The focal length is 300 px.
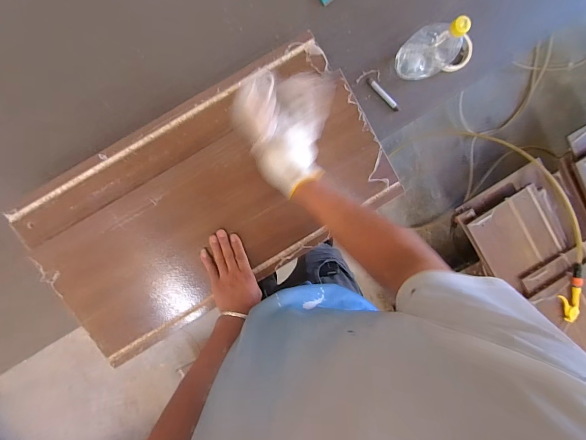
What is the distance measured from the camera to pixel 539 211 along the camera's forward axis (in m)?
1.056

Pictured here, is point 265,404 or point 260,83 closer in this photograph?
point 265,404

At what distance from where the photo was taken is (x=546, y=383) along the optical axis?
0.189 meters

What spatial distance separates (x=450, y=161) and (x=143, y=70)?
50.85 inches

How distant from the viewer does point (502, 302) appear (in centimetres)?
31.2

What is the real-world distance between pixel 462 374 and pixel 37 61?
899 millimetres

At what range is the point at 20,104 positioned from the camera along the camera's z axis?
2.114 ft

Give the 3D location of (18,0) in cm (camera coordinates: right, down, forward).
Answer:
(-55.6, -44.4, 58.6)

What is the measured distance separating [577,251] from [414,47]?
94.4 cm

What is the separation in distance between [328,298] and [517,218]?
0.877 meters

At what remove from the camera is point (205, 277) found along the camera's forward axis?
62.0 cm

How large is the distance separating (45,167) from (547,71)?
1862mm

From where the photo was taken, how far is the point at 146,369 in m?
1.382

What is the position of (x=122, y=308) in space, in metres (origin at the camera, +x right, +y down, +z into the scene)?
(-0.334, 0.172, 0.592)

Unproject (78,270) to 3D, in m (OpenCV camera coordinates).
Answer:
(-0.408, 0.094, 0.569)

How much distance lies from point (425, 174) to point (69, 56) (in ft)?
4.280

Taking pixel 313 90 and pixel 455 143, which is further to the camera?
pixel 455 143

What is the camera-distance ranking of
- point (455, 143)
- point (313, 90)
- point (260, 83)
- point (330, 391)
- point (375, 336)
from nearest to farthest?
point (330, 391) → point (375, 336) → point (260, 83) → point (313, 90) → point (455, 143)

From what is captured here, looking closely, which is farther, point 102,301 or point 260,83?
point 102,301

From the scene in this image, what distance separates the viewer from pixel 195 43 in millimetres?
663

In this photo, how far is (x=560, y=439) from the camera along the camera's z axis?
16.9cm

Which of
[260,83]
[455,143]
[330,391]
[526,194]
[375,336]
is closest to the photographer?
[330,391]

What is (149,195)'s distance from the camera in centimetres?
57.7
